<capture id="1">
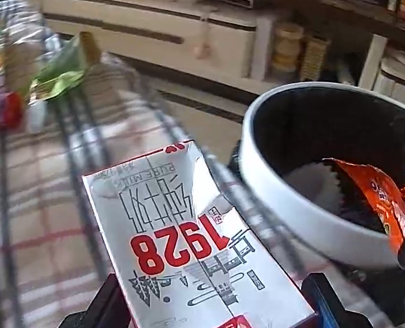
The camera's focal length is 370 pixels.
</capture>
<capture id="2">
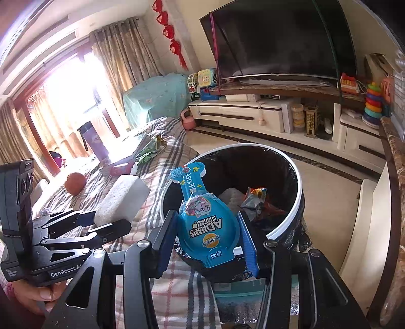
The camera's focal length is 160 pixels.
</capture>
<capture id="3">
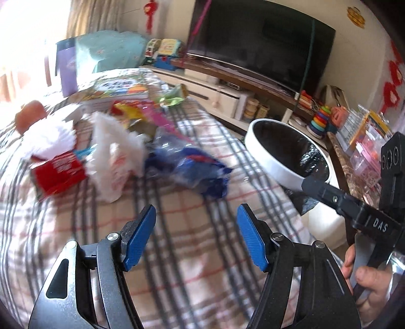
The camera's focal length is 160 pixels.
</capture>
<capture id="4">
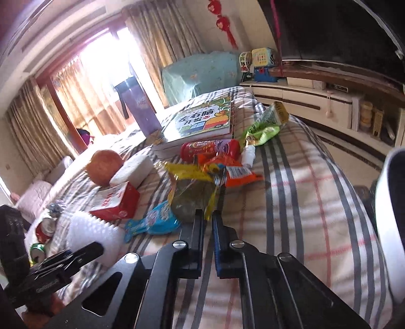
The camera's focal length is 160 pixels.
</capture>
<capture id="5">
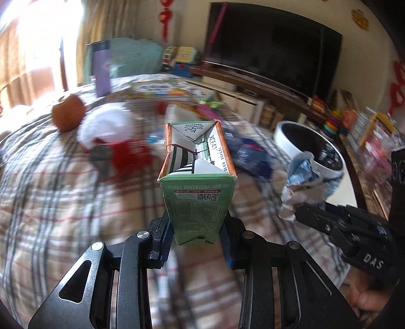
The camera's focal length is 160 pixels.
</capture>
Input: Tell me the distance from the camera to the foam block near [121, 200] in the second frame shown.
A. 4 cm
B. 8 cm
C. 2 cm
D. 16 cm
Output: D.
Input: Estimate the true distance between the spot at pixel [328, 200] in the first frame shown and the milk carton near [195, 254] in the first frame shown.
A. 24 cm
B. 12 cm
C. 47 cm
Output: A.
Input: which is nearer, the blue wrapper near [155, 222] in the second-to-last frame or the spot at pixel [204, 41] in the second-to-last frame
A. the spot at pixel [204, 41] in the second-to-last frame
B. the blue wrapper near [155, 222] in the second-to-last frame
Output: B.
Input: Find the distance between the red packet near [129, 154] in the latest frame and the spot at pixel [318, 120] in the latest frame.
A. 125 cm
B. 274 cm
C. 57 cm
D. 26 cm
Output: A.
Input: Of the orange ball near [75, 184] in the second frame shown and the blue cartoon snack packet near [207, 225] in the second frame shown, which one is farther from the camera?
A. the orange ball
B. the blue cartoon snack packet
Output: A.
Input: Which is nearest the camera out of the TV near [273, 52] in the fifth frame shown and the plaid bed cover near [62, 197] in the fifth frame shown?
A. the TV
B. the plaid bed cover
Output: B.
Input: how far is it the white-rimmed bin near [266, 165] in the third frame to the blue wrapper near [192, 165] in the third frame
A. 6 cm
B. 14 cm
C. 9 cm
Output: B.
